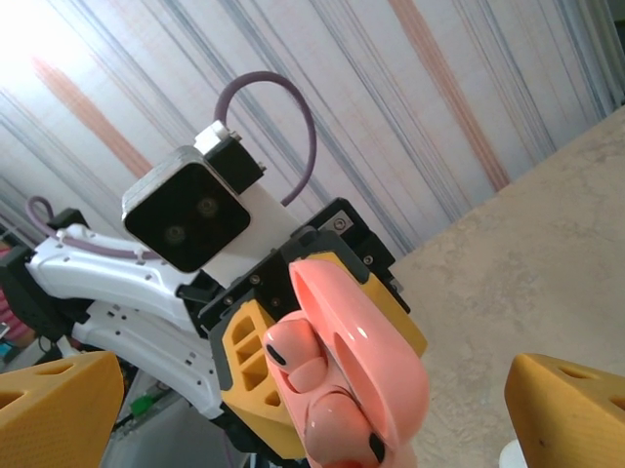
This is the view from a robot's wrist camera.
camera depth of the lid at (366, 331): 8.7cm.
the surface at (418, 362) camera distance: 8.4cm.
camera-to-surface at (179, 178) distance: 15.1cm.
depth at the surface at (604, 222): 50.4cm.
